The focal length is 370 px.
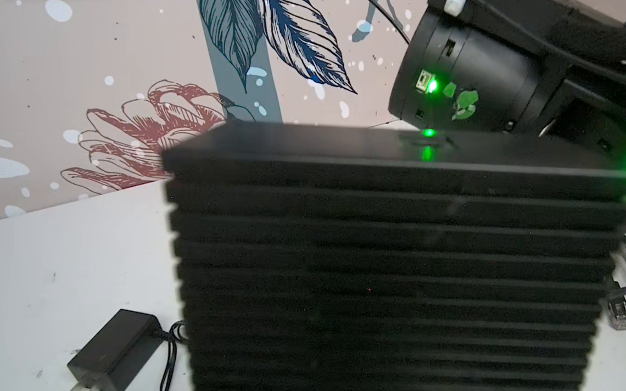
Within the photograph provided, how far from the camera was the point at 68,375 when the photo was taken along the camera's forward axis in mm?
307

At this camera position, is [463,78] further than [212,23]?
No

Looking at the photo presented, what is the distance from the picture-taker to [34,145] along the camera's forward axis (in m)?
0.54

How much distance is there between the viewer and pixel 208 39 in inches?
21.91

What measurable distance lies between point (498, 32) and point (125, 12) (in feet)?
1.68

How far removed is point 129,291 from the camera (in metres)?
0.38

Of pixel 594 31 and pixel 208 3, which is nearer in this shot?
pixel 594 31

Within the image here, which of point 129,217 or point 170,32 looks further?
point 170,32

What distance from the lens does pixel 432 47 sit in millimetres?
141

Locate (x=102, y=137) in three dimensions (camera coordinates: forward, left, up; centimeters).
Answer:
(55.9, 27.8, 7.3)

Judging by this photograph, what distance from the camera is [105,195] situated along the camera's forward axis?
53.4 cm

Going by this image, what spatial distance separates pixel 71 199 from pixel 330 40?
0.43m

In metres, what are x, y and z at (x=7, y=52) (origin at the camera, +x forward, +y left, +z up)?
(0.494, 0.344, 0.153)

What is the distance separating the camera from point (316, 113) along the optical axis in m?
0.65

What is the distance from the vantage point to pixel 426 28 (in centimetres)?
14.2

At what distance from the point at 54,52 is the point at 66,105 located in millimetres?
59

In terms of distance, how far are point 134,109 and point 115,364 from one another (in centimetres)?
37.2
